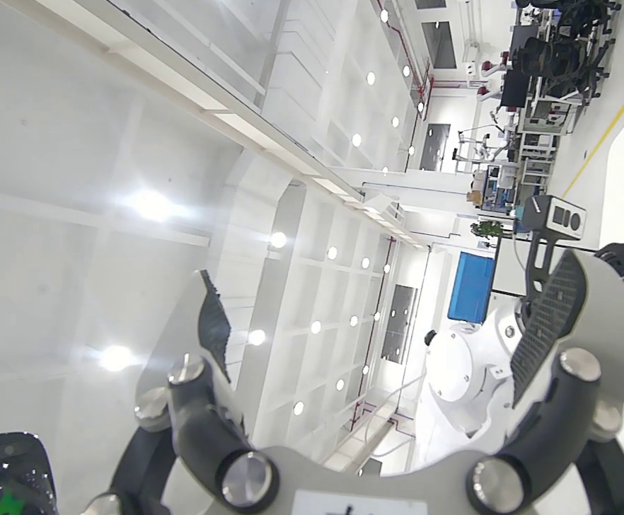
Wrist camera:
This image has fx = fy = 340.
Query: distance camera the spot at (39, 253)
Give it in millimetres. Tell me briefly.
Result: The spot at (39, 253) appears at a camera distance of 2570 mm.
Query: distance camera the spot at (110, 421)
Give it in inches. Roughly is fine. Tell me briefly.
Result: The estimated depth of the spot at (110, 421) from the camera is 123 in.
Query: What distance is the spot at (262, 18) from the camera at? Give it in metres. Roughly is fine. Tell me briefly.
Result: Along the camera's viewing axis, the spot at (262, 18) is 3.71 m out.
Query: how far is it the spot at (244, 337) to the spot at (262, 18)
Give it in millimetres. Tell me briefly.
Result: Taking depth into account, the spot at (244, 337) and the spot at (262, 18) are 3561 mm apart.
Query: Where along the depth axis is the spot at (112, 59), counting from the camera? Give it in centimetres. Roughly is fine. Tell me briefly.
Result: From where the picture was taken, the spot at (112, 59) is about 261 cm away.
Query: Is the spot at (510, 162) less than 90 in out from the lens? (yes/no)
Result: no
